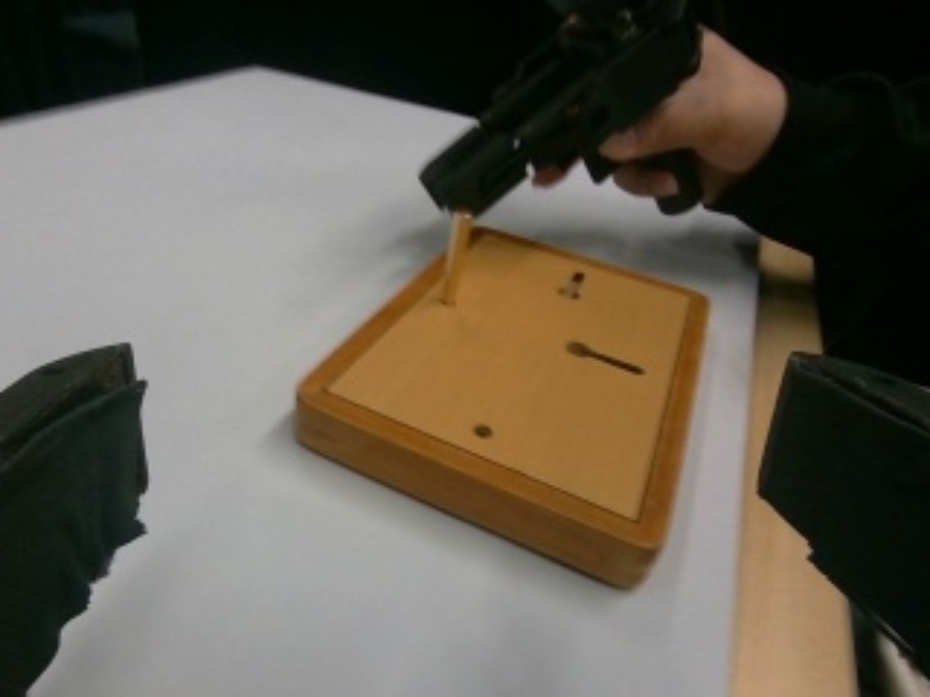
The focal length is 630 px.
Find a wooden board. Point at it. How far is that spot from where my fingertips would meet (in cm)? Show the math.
Where the fingertips would meet: at (449, 385), depth: about 11.2 cm
Wooden board: at (501, 399), depth: about 21.0 cm
Forward = object depth - fingertip depth = 21.0 - 11.2 = 9.8 cm
Right of the fingertips: about 2.7 cm
Down from the fingertips: about 1.1 cm
Straight-line distance = sqrt(forward^2 + right^2 + down^2) = sqrt(9.8^2 + 2.7^2 + 1.1^2) = 10.2 cm
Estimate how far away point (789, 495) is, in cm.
8.6
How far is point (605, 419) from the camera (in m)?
0.207
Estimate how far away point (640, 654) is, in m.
0.161
